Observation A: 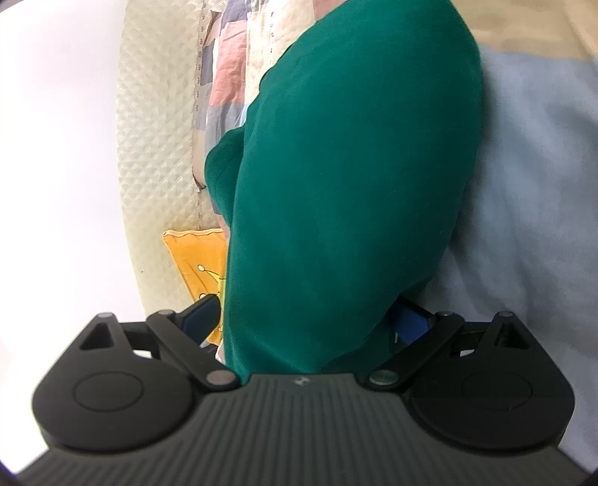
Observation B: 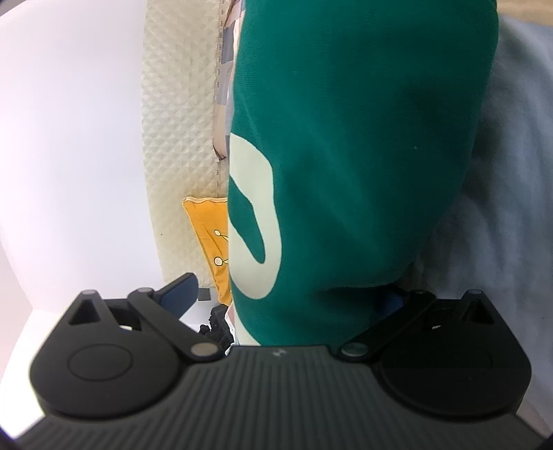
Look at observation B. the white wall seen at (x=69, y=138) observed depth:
100.7 cm.
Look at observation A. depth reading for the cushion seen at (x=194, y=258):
112.9 cm.
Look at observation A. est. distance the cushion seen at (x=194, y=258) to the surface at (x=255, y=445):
119.2 cm.
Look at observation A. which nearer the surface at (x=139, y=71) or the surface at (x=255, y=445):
The surface at (x=255, y=445).
